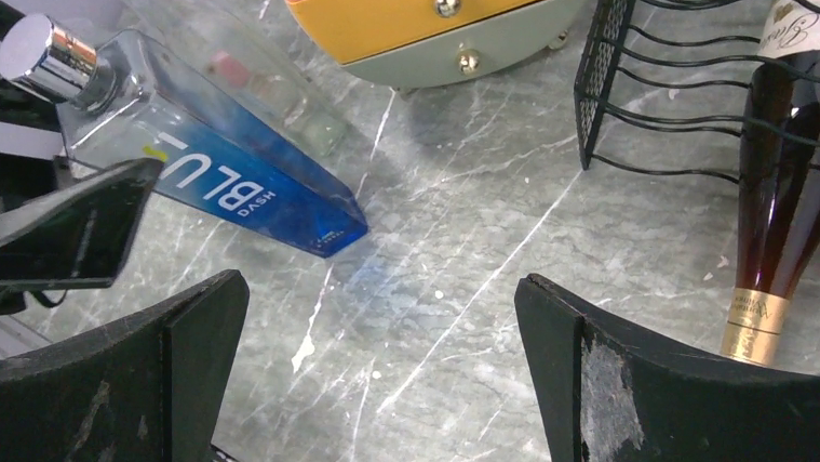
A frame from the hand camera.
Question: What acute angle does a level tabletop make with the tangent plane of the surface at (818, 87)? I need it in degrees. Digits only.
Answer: 25

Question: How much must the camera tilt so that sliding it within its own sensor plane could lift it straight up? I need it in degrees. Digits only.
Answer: 66

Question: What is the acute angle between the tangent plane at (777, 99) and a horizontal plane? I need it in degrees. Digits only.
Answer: 47

